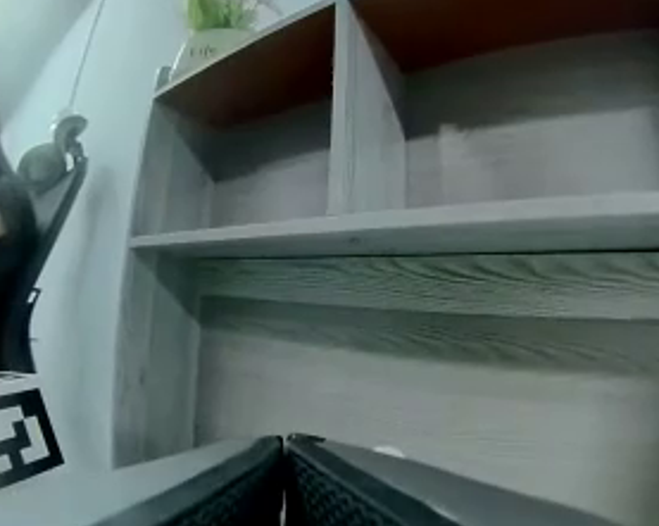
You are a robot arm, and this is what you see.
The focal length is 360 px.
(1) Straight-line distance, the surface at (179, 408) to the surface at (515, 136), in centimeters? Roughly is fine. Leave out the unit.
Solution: 54
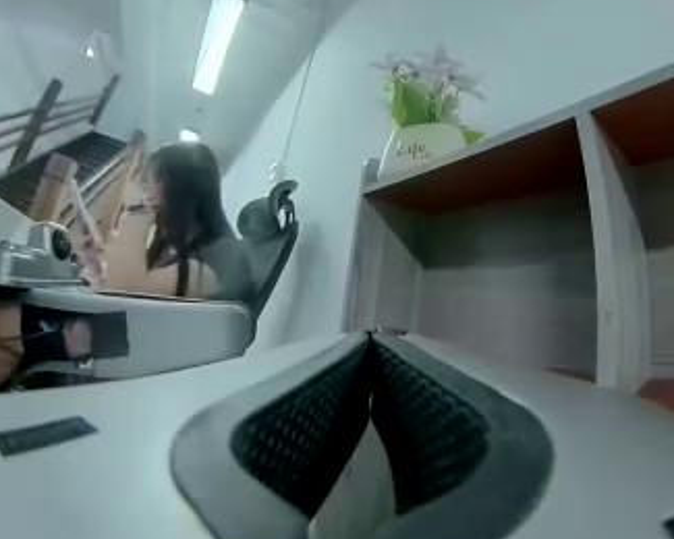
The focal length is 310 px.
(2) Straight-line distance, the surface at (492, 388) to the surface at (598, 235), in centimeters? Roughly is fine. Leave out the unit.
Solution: 16
